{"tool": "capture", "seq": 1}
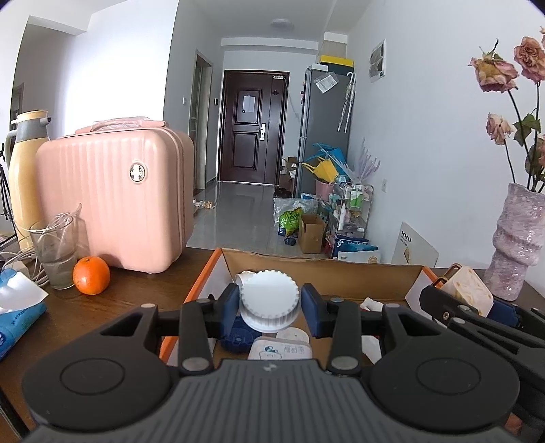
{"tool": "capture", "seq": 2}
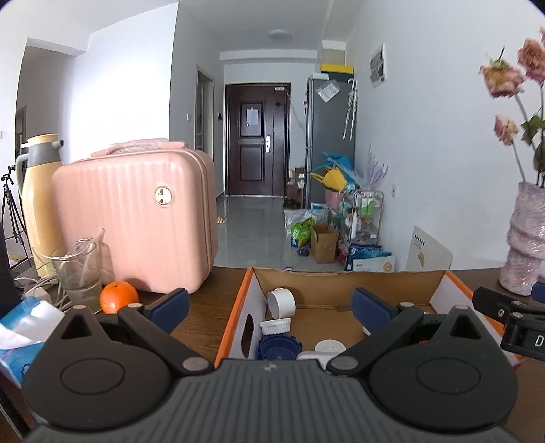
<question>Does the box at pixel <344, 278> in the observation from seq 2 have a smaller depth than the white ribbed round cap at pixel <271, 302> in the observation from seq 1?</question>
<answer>no</answer>
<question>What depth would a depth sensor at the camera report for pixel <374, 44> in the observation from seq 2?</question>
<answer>1727 millimeters</answer>
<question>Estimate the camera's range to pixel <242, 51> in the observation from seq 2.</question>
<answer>3616 millimeters</answer>
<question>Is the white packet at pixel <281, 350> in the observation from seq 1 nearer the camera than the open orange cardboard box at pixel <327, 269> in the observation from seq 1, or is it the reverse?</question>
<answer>the white packet</answer>
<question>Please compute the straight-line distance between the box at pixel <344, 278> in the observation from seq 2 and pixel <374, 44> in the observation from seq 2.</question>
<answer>2353 millimeters</answer>
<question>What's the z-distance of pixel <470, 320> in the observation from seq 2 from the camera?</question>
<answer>70 millimeters</answer>
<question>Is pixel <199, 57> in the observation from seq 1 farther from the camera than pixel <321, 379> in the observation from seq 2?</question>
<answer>yes</answer>
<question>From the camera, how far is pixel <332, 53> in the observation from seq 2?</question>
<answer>2902 millimeters</answer>
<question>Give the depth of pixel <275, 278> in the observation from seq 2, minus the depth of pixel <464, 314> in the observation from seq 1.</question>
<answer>268 millimeters</answer>
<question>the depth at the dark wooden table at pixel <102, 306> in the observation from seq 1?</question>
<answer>297 millimeters</answer>
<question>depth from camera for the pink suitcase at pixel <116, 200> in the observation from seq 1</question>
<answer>332 millimeters</answer>
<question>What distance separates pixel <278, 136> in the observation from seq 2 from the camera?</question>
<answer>4375 millimeters</answer>
